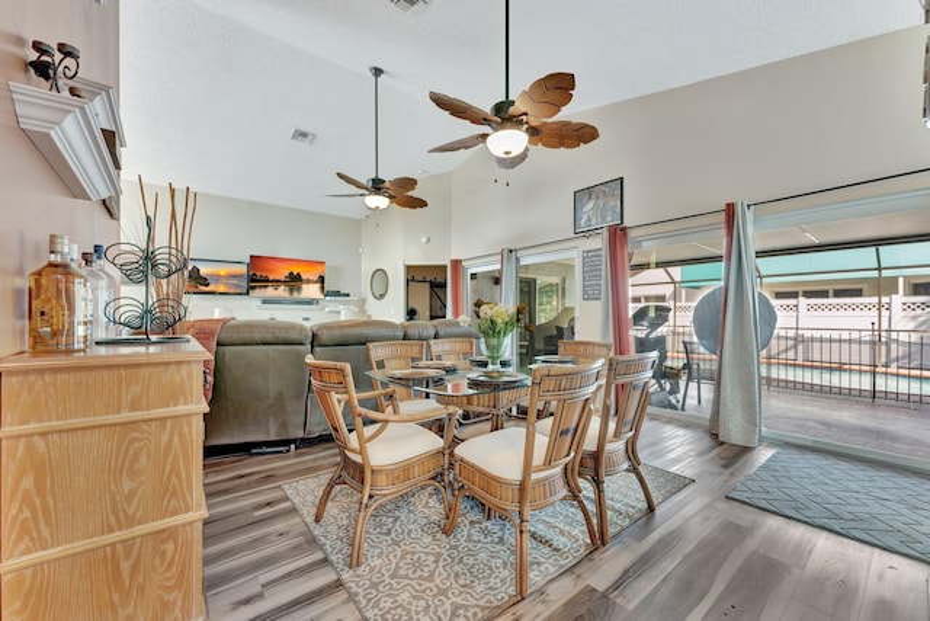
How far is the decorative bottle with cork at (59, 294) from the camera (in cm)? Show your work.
Endpoints: (59, 234), (58, 352)
Physical size ≈ 33.8 cm
Size in pixels = √((59 - 58)² + (352 - 234)²) = 118 px
Focal length ≈ 370 px
Distance = focal length · physical size / size in pixels = 370 · 33.8 / 118 = 106.0 cm
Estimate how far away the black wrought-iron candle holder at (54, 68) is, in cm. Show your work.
Endpoints: (59, 42), (59, 93)
Physical size ≈ 14.6 cm
Size in pixels = 93 - 42 = 51 px
Distance = focal length · physical size / size in pixels = 370 · 14.6 / 51 = 105.9 cm
